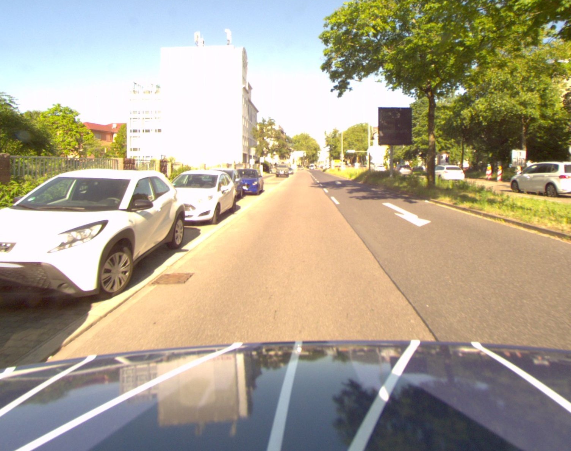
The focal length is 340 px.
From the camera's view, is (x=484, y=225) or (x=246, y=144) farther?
(x=246, y=144)

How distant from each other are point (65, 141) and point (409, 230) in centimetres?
7041

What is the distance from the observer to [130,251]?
4.88m

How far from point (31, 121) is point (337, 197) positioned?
19.4m

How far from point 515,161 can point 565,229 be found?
3019 centimetres

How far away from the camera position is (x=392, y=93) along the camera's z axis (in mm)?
15200

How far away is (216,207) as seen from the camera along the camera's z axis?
9548 millimetres

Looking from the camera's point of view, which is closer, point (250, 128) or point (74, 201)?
point (74, 201)

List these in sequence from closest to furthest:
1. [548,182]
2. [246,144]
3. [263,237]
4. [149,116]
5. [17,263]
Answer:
[17,263], [263,237], [548,182], [246,144], [149,116]

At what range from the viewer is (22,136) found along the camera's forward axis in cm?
1900

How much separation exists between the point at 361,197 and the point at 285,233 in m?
8.75

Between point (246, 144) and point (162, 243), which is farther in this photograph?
point (246, 144)

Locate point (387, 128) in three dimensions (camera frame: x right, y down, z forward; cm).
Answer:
(725, -684, 2346)

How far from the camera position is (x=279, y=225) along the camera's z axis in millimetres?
9966

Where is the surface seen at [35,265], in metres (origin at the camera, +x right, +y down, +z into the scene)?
(-2.58, 0.39, 3.79)

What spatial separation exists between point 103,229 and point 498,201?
12261mm

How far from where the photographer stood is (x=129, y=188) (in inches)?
208

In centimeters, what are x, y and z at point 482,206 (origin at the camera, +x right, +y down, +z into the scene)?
(557, -54, 955)

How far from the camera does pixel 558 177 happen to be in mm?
14261

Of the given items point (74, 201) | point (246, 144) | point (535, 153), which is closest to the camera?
point (74, 201)

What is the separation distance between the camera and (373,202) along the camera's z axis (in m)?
14.3

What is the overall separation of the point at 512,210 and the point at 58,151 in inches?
955

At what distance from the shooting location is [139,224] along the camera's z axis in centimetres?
518
